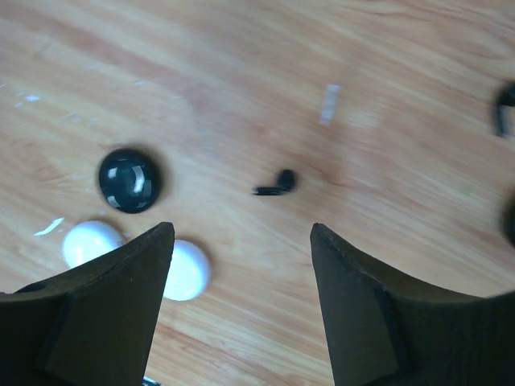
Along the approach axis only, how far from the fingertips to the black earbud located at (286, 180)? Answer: 0.064 m
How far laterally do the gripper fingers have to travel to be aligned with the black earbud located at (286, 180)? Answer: Right 0.028 m
